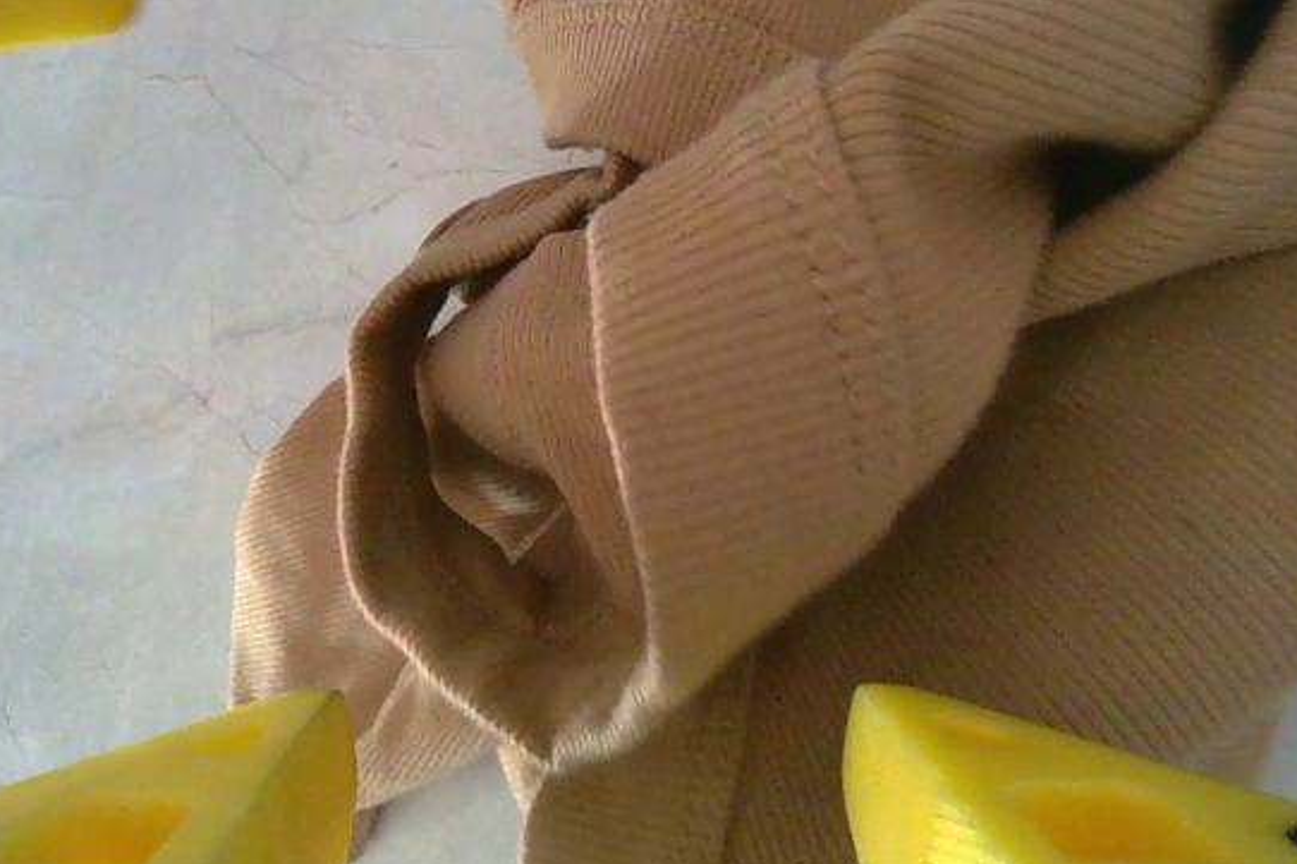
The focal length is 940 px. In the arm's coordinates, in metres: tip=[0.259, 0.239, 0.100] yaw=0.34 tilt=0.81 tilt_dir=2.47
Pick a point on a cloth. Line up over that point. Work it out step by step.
Cloth: pixel (924, 357)
Going straight down, the gripper lands at: (639, 725)
Offset right in the image ~ 0.034 m
Offset up in the image ~ 0.034 m
Image right, in the arm's axes = (cos(yaw), sin(yaw)) = (cos(0.34), sin(0.34)) = (0.943, 0.333)
Image up, in the arm's axes = (-sin(yaw), cos(yaw)) = (-0.333, 0.943)
Move = offset right * image right + offset up * image up = 0.034 * (0.943, 0.333) + 0.034 * (-0.333, 0.943) = (0.021, 0.043) m
Goal = tip + move = (0.259, 0.239) + (0.021, 0.043) = (0.280, 0.282) m
Length of the move = sqrt(0.021**2 + 0.043**2) = 0.048 m
Lined up already (within 0.02 m)? 0.048 >= 0.02, so no
